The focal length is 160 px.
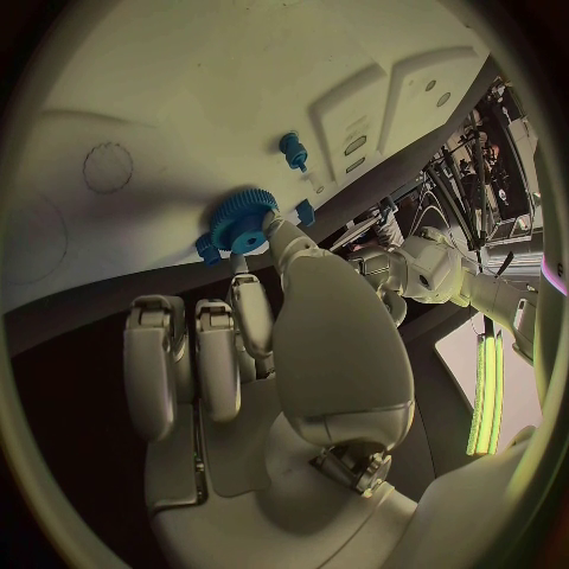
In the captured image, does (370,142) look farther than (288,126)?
Yes

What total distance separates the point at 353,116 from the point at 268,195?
80mm

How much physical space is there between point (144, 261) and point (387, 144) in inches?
10.12

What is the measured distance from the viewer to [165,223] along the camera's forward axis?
0.09m

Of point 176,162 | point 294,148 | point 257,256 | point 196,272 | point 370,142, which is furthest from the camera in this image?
point 257,256

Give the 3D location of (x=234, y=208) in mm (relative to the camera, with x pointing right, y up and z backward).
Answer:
(-33, 44, -108)

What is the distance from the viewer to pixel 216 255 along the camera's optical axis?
0.466ft

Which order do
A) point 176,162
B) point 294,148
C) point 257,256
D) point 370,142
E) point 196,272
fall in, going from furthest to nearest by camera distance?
point 257,256, point 196,272, point 370,142, point 294,148, point 176,162

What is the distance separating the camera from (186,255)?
0.15 metres

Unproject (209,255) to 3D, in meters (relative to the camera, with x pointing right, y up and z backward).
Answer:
(-0.065, 0.021, -0.138)

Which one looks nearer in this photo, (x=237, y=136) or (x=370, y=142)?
(x=237, y=136)

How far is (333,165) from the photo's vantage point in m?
0.13

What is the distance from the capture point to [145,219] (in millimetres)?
75

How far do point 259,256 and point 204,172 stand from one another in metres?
0.27

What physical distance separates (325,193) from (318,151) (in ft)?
0.32

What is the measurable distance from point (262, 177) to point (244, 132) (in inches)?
1.72

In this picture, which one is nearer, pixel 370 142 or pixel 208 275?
pixel 370 142

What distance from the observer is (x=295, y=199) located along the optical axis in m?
0.18

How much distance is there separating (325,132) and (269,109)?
4.2 cm

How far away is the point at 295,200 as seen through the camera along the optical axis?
17.8cm

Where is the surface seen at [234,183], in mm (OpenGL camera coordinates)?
(-32, 57, -101)

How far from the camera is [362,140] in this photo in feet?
0.35

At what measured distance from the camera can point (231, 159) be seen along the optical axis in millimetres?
82
